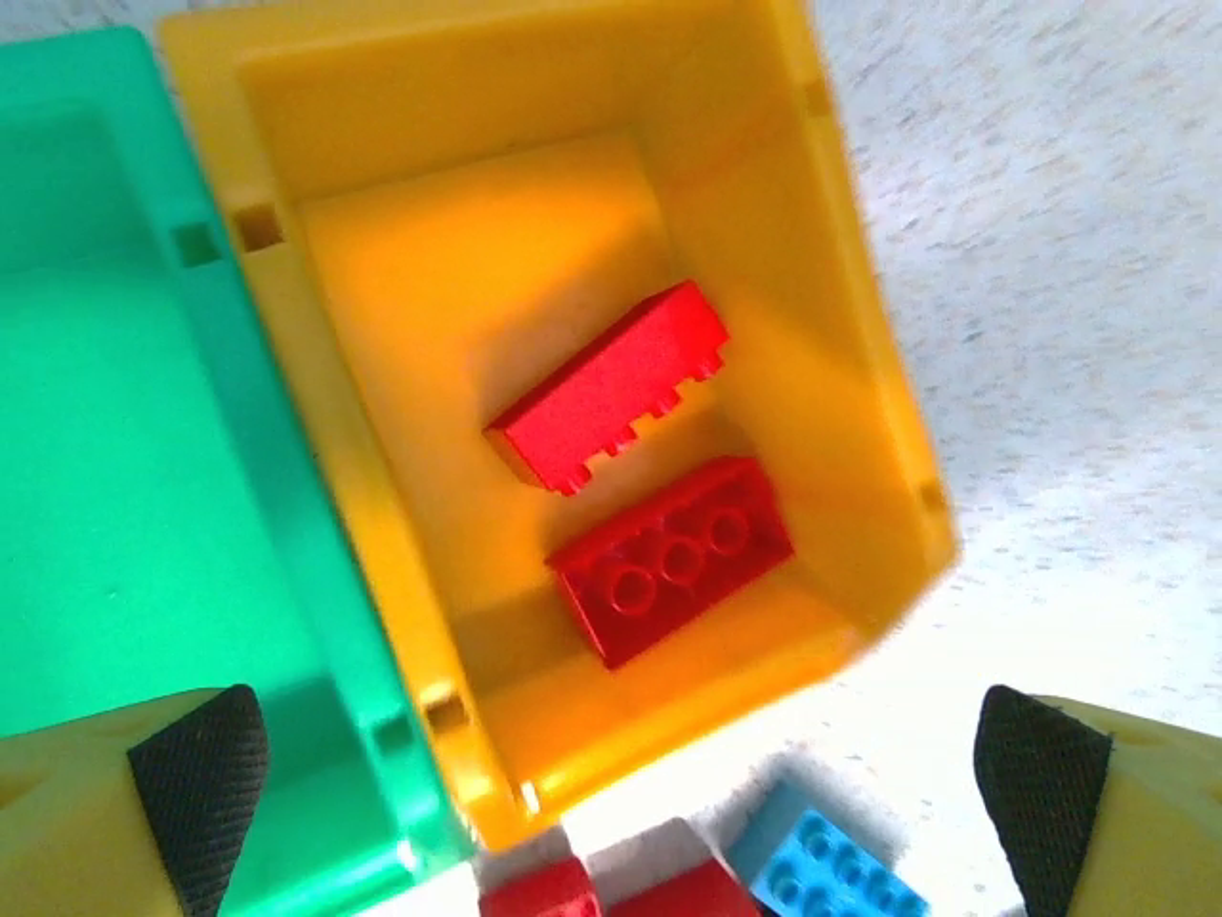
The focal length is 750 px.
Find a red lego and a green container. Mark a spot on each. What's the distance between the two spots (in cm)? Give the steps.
Red lego: at (690, 545), depth ≈ 20.4 cm
Green container: at (176, 554), depth ≈ 18.5 cm
Offset across the image ≈ 13.1 cm
Depth offset = 20.4 - 18.5 = 1.9 cm
Distance = sqrt(offset across the image^2 + depth offset^2) = sqrt(13.1^2 + 1.9^2) = 13.2 cm
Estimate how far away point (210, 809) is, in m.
0.08
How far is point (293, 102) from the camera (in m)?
0.14
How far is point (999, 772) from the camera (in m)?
0.09
